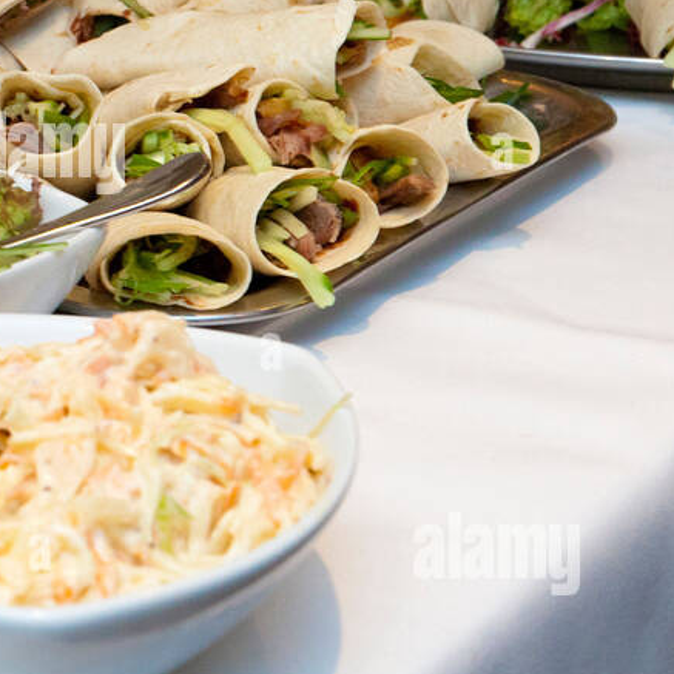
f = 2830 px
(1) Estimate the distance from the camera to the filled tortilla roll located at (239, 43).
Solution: 1.245 meters.
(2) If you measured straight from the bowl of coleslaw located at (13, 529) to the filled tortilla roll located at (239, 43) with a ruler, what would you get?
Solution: 0.449 meters.
